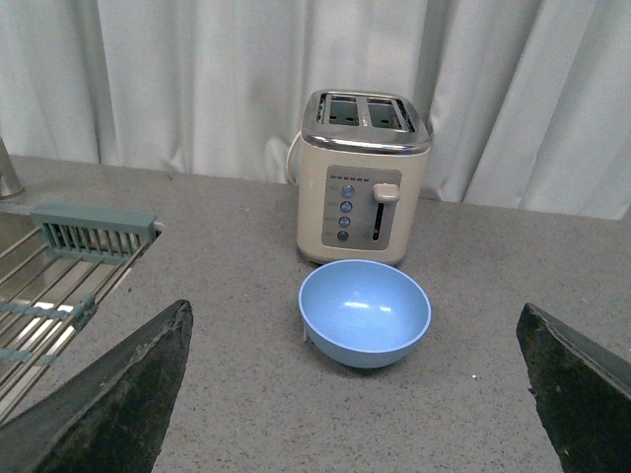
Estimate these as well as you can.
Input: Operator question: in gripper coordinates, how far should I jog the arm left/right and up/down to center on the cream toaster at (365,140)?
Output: 4.7 centimeters to the right / 5.0 centimeters down
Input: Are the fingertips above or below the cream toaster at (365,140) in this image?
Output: Below
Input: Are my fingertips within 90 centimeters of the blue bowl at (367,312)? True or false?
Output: True
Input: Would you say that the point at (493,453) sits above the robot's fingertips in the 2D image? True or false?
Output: False
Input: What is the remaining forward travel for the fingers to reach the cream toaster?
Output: 35.5 centimeters
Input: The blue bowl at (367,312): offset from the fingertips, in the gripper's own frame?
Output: 5.2 centimeters to the right / 23.2 centimeters down / 28.0 centimeters forward
